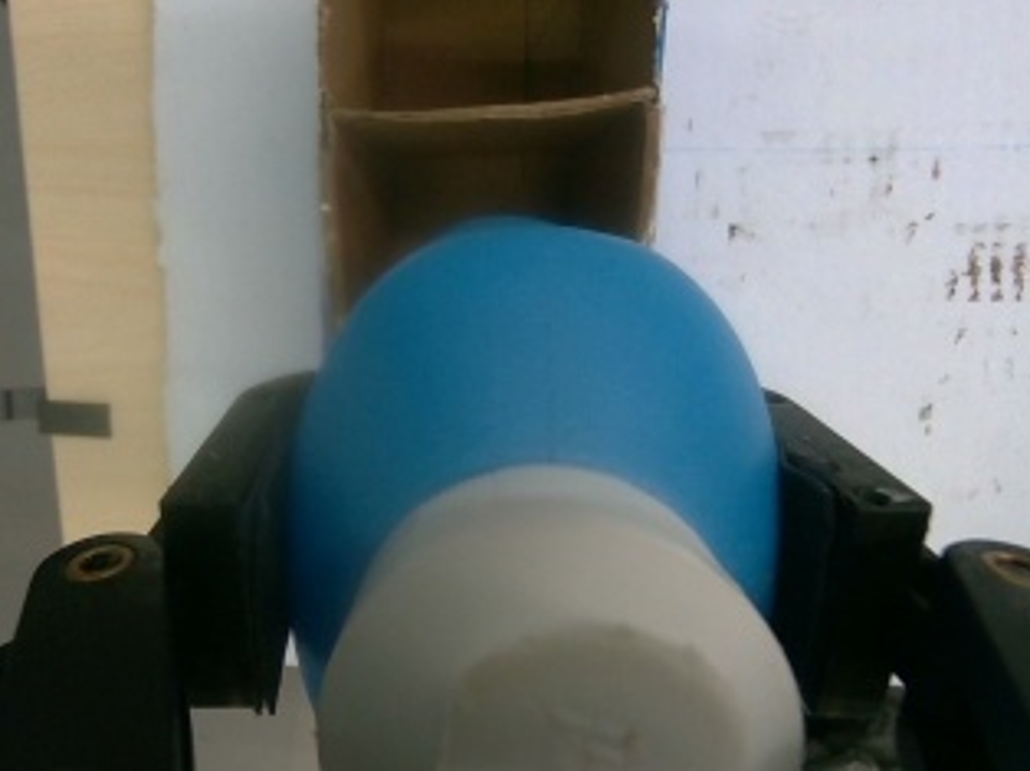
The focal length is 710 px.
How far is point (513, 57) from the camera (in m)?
0.354
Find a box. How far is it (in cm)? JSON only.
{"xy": [487, 77], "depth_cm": 35.7}
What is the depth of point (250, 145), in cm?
38.1
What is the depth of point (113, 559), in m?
0.069
